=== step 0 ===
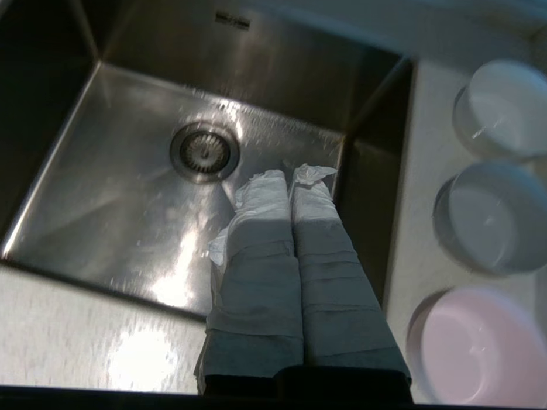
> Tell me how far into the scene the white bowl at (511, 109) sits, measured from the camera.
The white bowl at (511, 109) is at a depth of 46.9 centimetres.
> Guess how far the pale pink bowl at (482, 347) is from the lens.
Looking through the camera, the pale pink bowl at (482, 347) is about 37.3 centimetres away.
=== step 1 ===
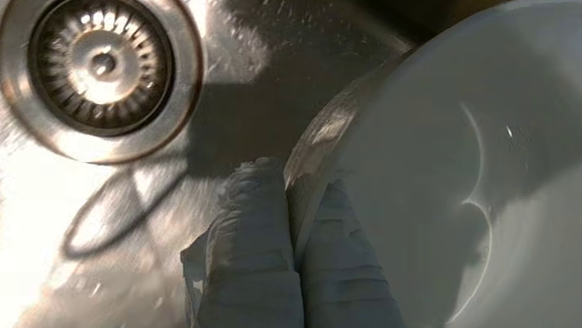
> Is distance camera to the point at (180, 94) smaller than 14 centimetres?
No
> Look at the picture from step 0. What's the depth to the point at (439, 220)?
The point at (439, 220) is at a depth of 40.2 centimetres.
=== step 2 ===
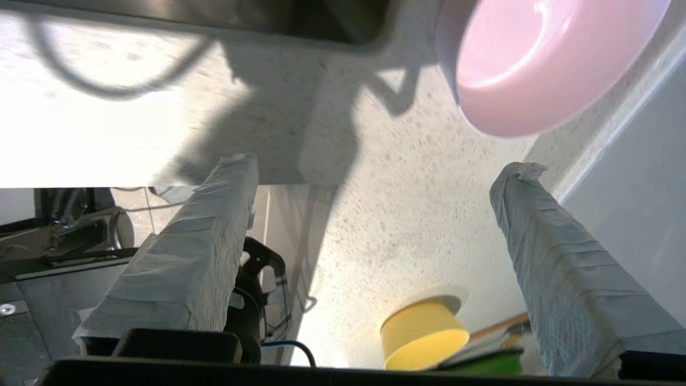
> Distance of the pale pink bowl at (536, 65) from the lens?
The range from the camera to the pale pink bowl at (536, 65) is 23.2 centimetres.
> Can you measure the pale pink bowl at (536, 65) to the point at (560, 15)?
From the pale pink bowl at (536, 65) to the point at (560, 15) it is 3.2 centimetres.
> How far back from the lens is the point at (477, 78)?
The image puts the point at (477, 78) at a depth of 23.4 centimetres.
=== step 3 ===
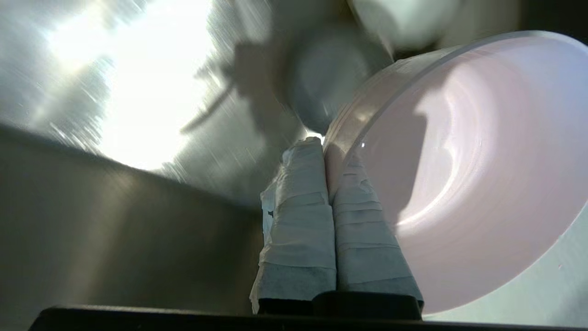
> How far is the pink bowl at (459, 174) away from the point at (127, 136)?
The pink bowl at (459, 174) and the point at (127, 136) are 30.3 centimetres apart.
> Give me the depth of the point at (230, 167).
Relative to the camera, the point at (230, 167) sits at a depth of 34.1 centimetres.
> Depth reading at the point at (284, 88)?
In this image, the depth of the point at (284, 88) is roughly 33.0 centimetres.
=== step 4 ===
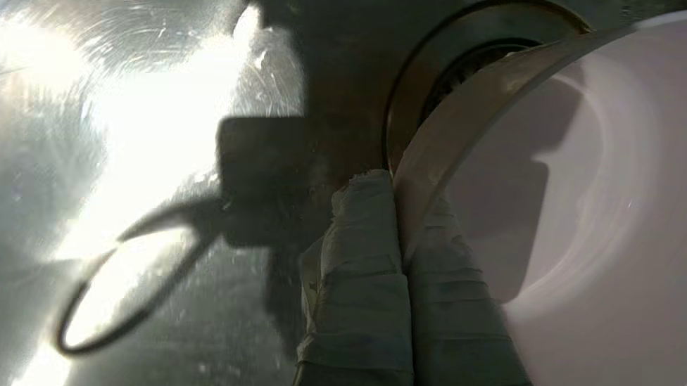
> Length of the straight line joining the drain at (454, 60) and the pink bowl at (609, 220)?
The estimated distance from the pink bowl at (609, 220) to the drain at (454, 60) is 8.9 centimetres.
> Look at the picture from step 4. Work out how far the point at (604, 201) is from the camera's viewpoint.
Relative to the camera, the point at (604, 201) sits at a depth of 17.6 centimetres.
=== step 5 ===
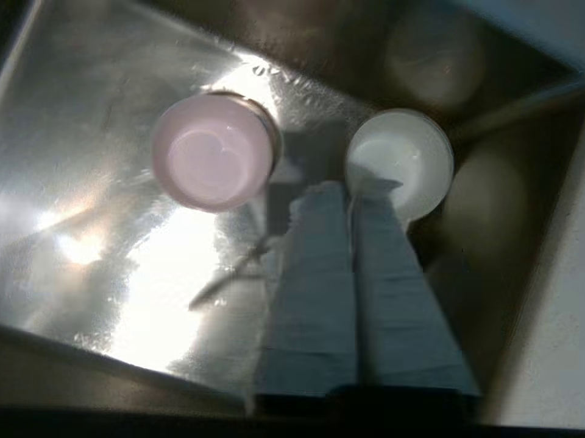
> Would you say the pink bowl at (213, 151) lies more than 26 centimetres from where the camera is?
Yes
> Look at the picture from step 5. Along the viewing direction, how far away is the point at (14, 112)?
The point at (14, 112) appears at a camera distance of 39.0 centimetres.
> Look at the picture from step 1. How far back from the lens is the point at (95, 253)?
The distance between the lens and the point at (95, 253) is 28.5 centimetres.
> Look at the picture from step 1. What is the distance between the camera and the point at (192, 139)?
The range from the camera to the point at (192, 139) is 29.7 centimetres.
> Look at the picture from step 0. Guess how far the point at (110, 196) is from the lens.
The camera is separated from the point at (110, 196) by 55.9 centimetres.
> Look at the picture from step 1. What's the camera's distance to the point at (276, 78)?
The point at (276, 78) is at a depth of 30.7 centimetres.
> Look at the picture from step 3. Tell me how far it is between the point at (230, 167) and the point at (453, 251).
From the point at (230, 167) to the point at (453, 251) it is 24.3 centimetres.
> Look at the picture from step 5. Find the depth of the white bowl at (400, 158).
In camera coordinates, the white bowl at (400, 158) has a depth of 43.1 centimetres.
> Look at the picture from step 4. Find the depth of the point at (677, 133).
Looking through the camera, the point at (677, 133) is about 15.4 centimetres away.
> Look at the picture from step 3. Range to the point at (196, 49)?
The estimated depth of the point at (196, 49) from the camera is 29.5 centimetres.
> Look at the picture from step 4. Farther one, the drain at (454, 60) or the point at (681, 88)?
Between the point at (681, 88) and the drain at (454, 60), the one that lies farther from the camera is the drain at (454, 60).
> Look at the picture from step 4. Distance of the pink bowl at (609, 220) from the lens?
The image puts the pink bowl at (609, 220) at a depth of 17.7 centimetres.
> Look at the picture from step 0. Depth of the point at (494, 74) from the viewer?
The depth of the point at (494, 74) is 47.0 centimetres.
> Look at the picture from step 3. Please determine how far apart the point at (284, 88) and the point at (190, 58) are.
The segment joining the point at (284, 88) and the point at (190, 58) has a length of 10.3 centimetres.
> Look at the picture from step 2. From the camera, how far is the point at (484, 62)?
By my estimate, the point at (484, 62) is 22.9 centimetres from the camera.
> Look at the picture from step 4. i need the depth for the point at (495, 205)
Looking through the camera, the point at (495, 205) is about 17.1 centimetres away.
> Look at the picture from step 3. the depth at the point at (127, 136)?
The point at (127, 136) lies at roughly 30.3 centimetres from the camera.
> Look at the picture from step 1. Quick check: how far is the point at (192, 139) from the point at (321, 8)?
The segment joining the point at (192, 139) and the point at (321, 8) has a length of 11.2 centimetres.
